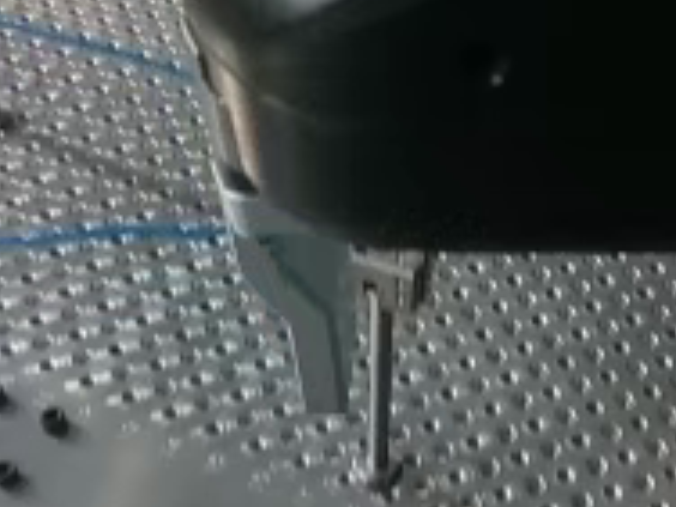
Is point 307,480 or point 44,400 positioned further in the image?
point 44,400

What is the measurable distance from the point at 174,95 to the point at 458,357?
0.24m

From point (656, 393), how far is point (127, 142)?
1.002ft

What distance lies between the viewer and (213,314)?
19.84 inches

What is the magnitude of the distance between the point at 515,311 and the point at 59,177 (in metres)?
0.24

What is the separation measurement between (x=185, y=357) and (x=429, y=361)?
0.11 m

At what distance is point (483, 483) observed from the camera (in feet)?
1.41

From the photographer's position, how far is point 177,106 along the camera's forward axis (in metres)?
0.62

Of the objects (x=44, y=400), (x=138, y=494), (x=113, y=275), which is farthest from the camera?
(x=113, y=275)

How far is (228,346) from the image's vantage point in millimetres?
490

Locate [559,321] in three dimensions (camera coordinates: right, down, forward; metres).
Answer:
(0.102, 0.031, 0.496)

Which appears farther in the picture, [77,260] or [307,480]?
[77,260]

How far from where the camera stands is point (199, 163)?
23.02 inches

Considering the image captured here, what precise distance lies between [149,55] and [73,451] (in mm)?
286

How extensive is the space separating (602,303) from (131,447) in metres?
0.22

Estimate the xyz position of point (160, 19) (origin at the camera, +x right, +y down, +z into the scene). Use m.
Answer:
(-0.105, -0.140, 0.685)

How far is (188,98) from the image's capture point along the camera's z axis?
627mm

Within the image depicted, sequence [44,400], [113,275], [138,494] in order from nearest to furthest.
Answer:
[138,494] → [44,400] → [113,275]

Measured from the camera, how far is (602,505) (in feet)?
1.38

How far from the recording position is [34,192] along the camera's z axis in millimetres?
566

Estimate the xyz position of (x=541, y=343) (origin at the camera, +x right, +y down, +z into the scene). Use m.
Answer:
(0.092, 0.040, 0.486)

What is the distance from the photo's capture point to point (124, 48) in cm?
66.3

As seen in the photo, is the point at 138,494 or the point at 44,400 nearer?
the point at 138,494
